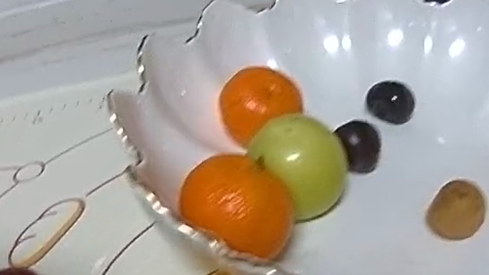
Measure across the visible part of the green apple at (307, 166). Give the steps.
Actual span ~ 4.8 cm
Edge pixels: (272, 119), (335, 203)
Span in pixels = sqrt((335 - 272)**2 + (203 - 119)**2) = 105 px
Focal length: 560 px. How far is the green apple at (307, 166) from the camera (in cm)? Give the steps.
Distance = focal length * actual span / span in pixels = 560 * 4.8 / 105 = 25.6 cm
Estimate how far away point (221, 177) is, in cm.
21.7
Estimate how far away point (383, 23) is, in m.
0.359
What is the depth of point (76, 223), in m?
0.279
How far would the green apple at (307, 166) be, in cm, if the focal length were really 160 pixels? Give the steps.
Distance = focal length * actual span / span in pixels = 160 * 4.8 / 105 = 7.3 cm
